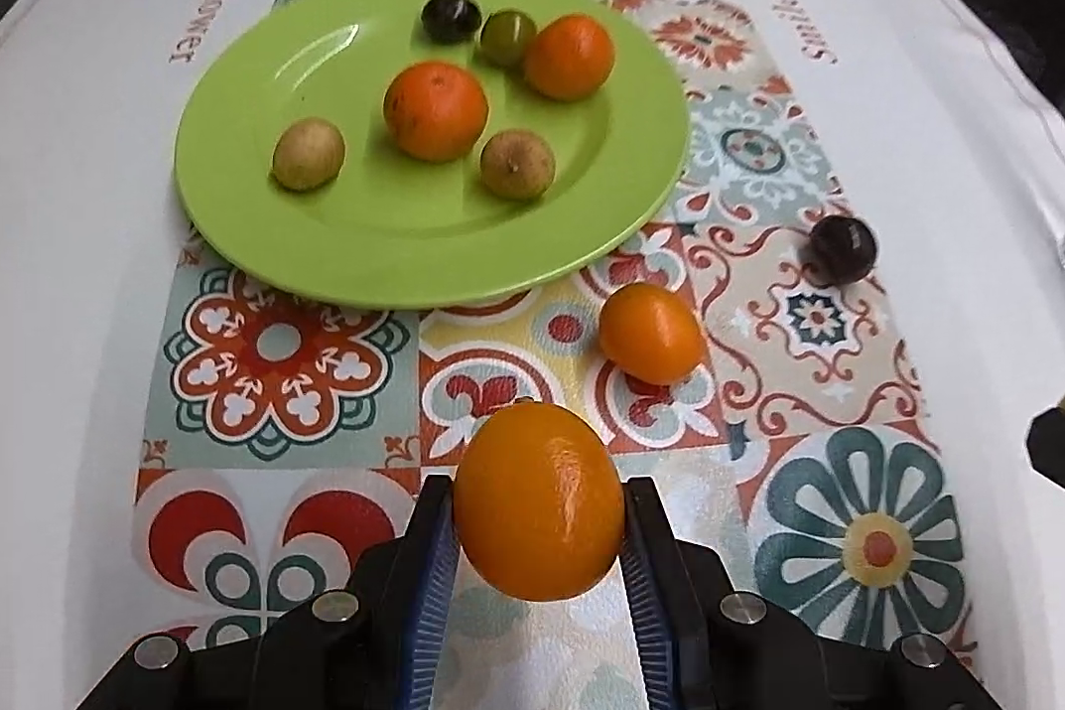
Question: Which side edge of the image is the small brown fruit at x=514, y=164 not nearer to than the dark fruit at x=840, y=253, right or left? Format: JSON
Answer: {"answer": "right"}

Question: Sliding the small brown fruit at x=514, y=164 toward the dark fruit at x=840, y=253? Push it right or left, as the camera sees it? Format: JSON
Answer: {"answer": "right"}

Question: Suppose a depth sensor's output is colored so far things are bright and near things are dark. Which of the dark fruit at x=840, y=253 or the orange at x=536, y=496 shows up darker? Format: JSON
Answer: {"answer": "the orange"}

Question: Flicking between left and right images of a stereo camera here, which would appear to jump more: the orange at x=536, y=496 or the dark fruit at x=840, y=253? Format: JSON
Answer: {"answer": "the orange"}

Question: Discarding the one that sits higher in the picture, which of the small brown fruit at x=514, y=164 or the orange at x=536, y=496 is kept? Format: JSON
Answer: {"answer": "the orange"}

